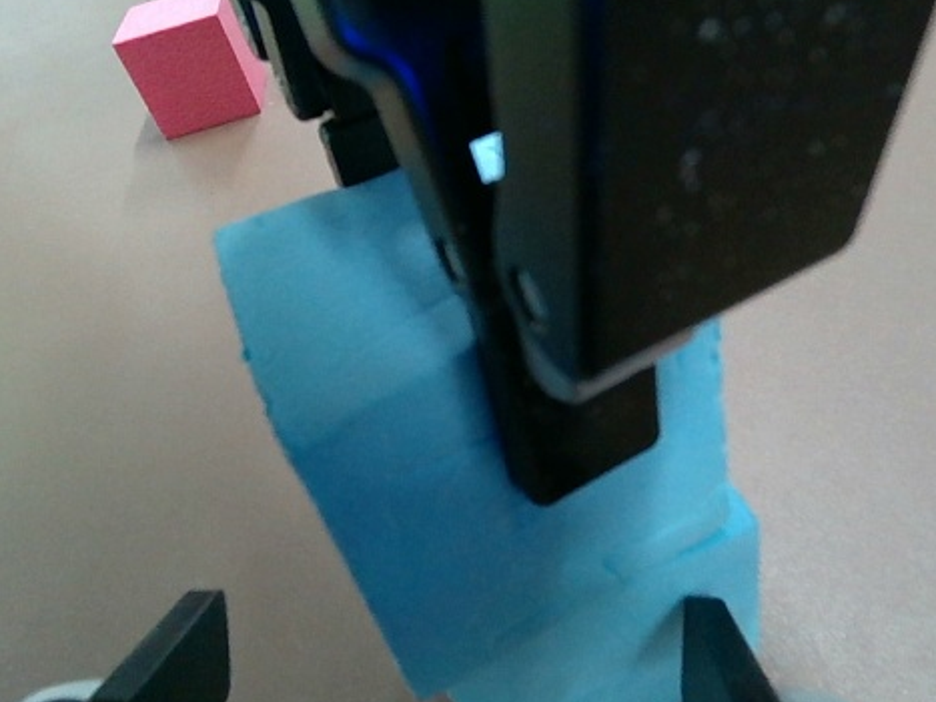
[request] The block located at (x=199, y=77) - right of the hand or not?
[reply] no
[request] How much farther forward along the gripper's pointing direction is the block located at (x=199, y=77) than the fingertips? A rough figure will do. Reply in plain English.
[reply] Along where the gripper points, the separation between its tips and the block located at (x=199, y=77) is 0.28m.
[request] Tell me whether the block located at (x=199, y=77) is above or below the gripper axis in the wrist view, and how far. A rough figure will do. Reply in plain English.
[reply] In the gripper's own frame, the block located at (x=199, y=77)'s up/down displacement from the approach line is 0.17m up.
